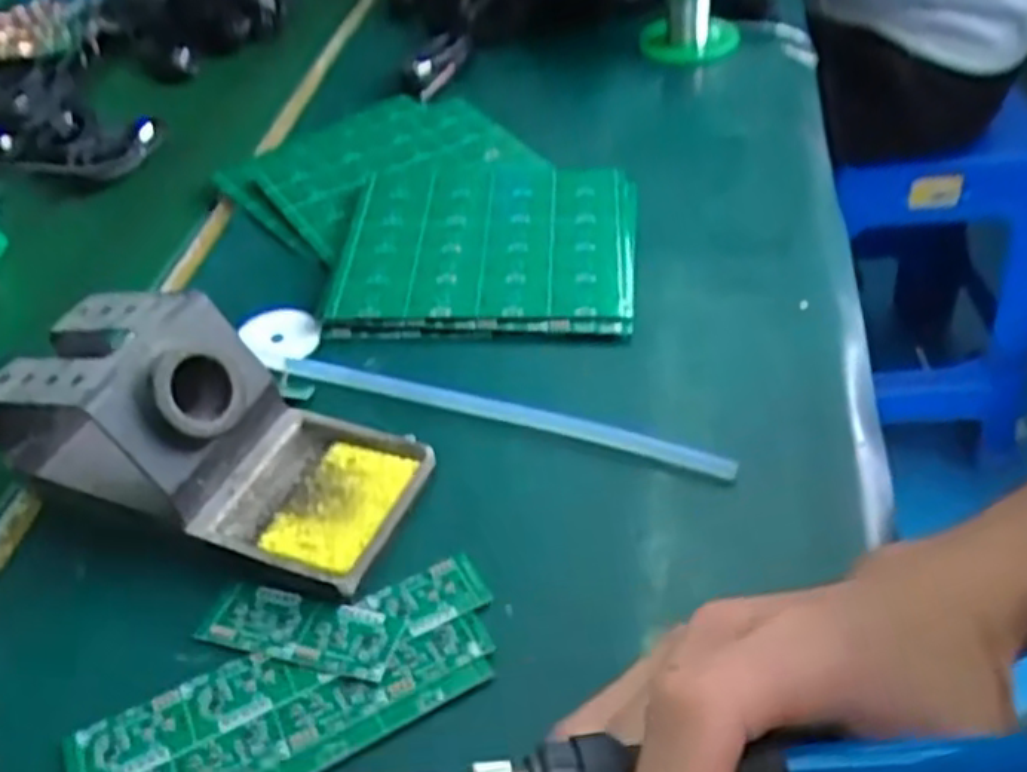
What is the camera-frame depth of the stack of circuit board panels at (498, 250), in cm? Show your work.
Opposite edges: (338, 258), (636, 256)
Physical size across the line of sight ≈ 15.3 cm
Apparent size = √((636 − 338)² + (258 − 256)²) = 298 px
Focal length ≈ 930 px
Distance = focal length × physical size / apparent size = 930 × 15.3 / 298 = 47.7 cm
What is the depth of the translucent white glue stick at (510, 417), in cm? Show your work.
Opposite edges: (290, 361), (737, 469)
Physical size across the line of sight ≈ 19.7 cm
Apparent size = √((737 − 290)² + (469 − 361)²) = 460 px
Distance = focal length × physical size / apparent size = 930 × 19.7 / 460 = 39.8 cm
